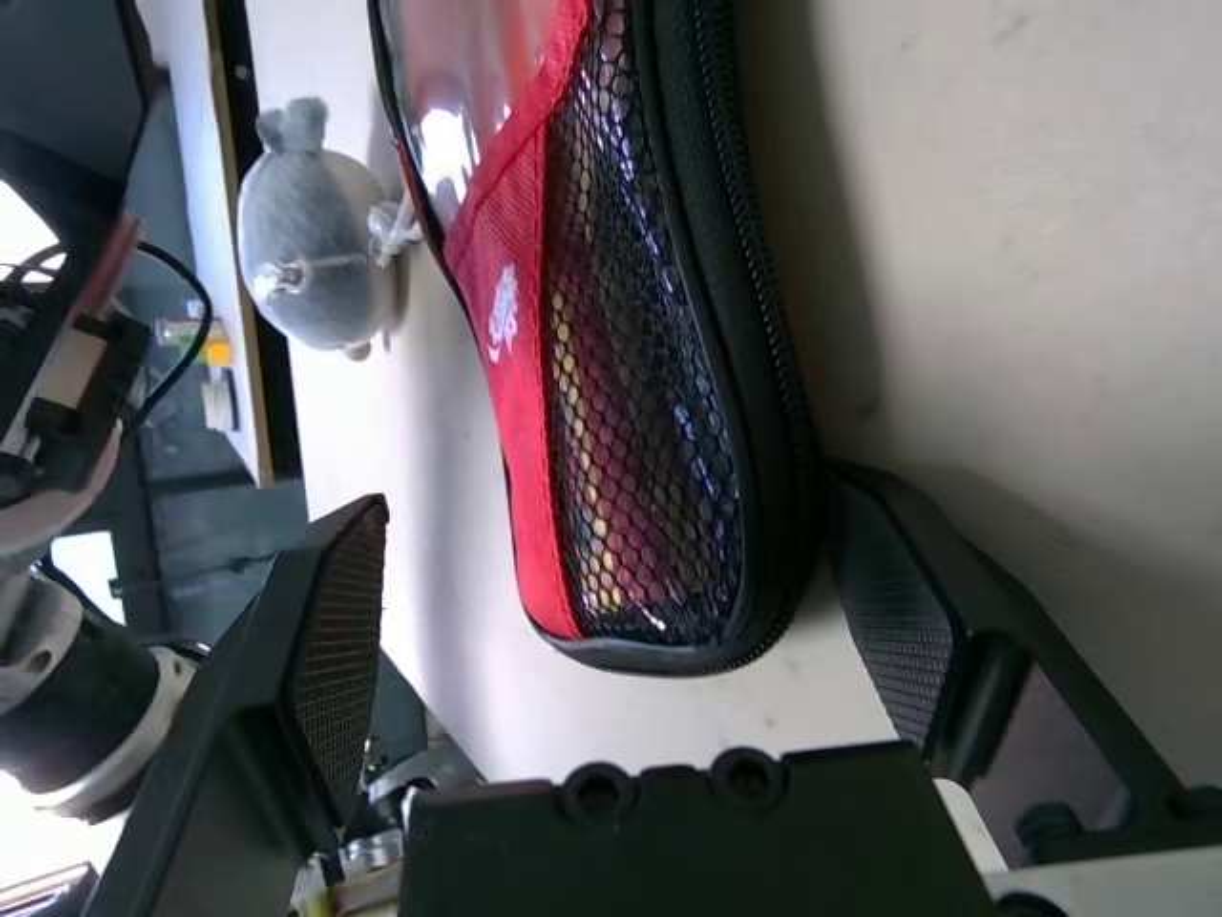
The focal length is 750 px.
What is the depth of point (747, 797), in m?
0.063
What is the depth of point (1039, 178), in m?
0.101
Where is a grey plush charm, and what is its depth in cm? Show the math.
Pixel: (316, 277)
Opposite edges: (298, 99), (324, 348)
Apparent size = √((324 - 298)² + (348 - 99)²) = 250 px
Actual size ≈ 10.6 cm
Distance from the camera = focal length × actual size / apparent size = 750 × 10.6 / 250 = 31.8 cm
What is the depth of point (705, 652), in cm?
13.8
